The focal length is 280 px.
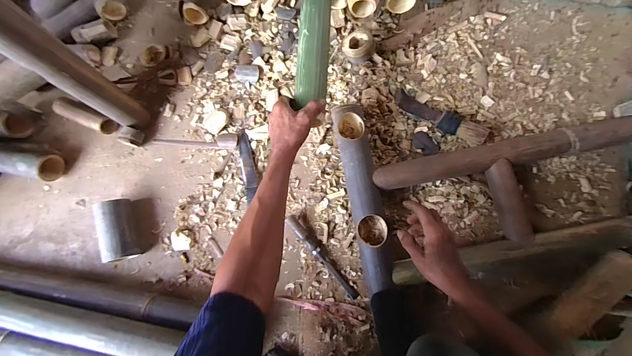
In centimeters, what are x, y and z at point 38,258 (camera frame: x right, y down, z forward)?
(-71.9, 20.7, 72.6)

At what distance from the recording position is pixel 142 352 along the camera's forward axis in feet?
1.74

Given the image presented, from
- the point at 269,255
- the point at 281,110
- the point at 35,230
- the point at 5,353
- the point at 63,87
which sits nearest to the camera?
the point at 269,255

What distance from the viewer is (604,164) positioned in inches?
25.33

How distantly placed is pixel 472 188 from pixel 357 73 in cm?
39.7

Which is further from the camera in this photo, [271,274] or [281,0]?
[281,0]

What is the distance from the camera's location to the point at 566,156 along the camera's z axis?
65.8cm

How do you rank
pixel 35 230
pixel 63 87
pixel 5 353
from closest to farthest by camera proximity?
1. pixel 63 87
2. pixel 5 353
3. pixel 35 230

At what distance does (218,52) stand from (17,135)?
0.57 metres

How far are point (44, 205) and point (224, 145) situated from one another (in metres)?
0.51

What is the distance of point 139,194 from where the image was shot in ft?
2.37

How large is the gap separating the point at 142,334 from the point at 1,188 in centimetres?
61.7

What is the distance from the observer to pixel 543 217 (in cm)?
63.5

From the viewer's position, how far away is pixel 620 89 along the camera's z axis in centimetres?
66.1

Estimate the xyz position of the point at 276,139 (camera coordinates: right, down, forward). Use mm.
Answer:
(-69, -68, 493)

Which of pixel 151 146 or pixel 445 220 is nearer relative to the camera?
pixel 445 220

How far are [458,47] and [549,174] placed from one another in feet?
1.23

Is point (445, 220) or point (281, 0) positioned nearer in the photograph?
point (445, 220)

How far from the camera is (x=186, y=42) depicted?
2.583 ft

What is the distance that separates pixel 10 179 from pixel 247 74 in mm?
708

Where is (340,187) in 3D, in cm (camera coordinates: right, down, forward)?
(5.9, 2.3, 68.2)

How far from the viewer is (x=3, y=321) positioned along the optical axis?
1.887ft

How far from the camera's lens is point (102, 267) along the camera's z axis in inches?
27.59
